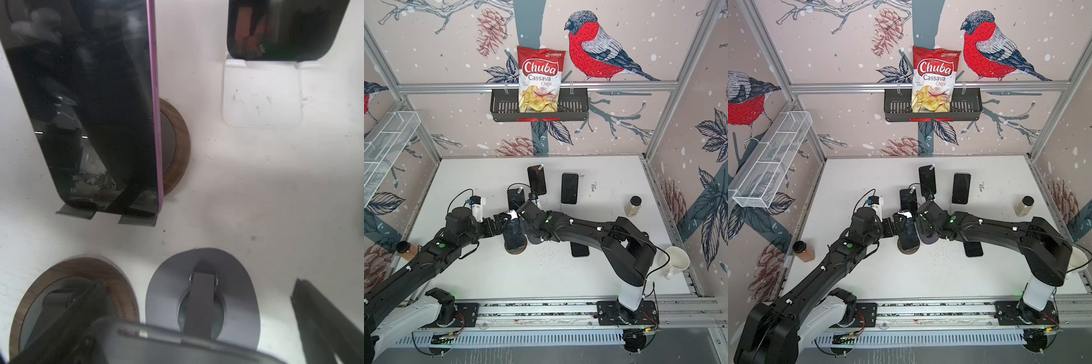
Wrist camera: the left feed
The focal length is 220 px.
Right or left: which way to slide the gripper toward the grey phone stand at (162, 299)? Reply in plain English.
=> Relative to the end effector, the grey phone stand at (162, 299) falls on the left.
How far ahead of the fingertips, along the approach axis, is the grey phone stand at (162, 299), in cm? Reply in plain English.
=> The gripper's remaining advance to be level with the grey phone stand at (162, 299) is 4 centimeters.
